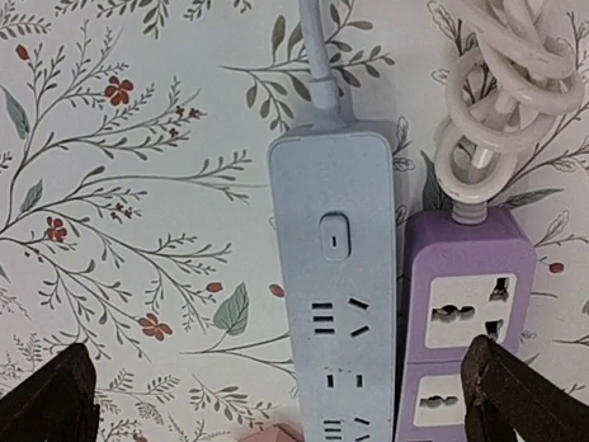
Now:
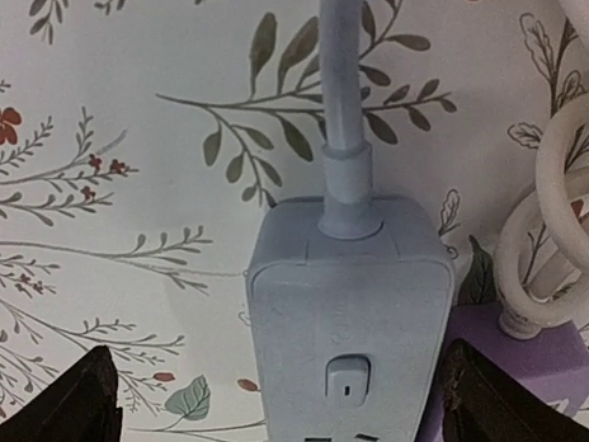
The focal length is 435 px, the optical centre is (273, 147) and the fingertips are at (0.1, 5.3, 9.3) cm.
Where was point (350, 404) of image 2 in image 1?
[339, 257]
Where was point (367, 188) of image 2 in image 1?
[336, 101]
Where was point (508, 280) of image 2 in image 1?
[442, 170]
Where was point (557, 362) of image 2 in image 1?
[494, 235]
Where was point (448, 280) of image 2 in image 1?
[387, 150]
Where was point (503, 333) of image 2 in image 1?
[455, 222]
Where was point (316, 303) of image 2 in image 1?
[308, 168]
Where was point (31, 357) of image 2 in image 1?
[110, 284]
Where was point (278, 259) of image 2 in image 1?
[284, 139]
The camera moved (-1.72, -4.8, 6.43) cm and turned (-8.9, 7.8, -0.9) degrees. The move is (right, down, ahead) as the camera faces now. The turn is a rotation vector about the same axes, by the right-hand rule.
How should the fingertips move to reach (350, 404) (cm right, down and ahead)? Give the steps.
In image 1: (339, 257)
Lens distortion: too large to triangulate
Depth by eye: about 9.5 cm
Right of the camera: about 1.9 cm
Down from the camera: about 6.5 cm
Offset = (right, down, depth) - fingertips = (1.9, 6.5, 9.5) - (0.1, 5.3, 9.3) = (1.8, 1.2, 0.2) cm
Is that point where the fingertips would close? maybe
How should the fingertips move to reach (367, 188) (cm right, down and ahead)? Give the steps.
In image 1: (336, 101)
Lens distortion: small
Corrected for the turn = (336, 101) rotated by (8.9, -7.8, 0.9) degrees = (278, 32)
Parallax in y = 32 - 188 = -156 px
Pixels from centre = 32 - 147 = -115 px
Depth = (focal length * move down - pixels from centre * move ahead) / parallax = (435 * (-4.8) - (-115) * 6.43) / (-156) = (-2088 - (-739.45)) / (-156) = -1348.55 / (-156) = 8.6 cm
Right of the camera = (x - centre x) * depth / focal length = (367 - 273) * 8.6 / 435 = 1.9 cm
Down from the camera = (y - centre y) * depth / focal length = (188 - 147) * 8.6 / 435 = 0.8 cm
Offset = (right, down, depth) - fingertips = (1.9, 0.8, 8.6) - (0.1, 5.3, 9.3) = (1.8, -4.5, -0.7) cm
Is that point where the fingertips would close? no
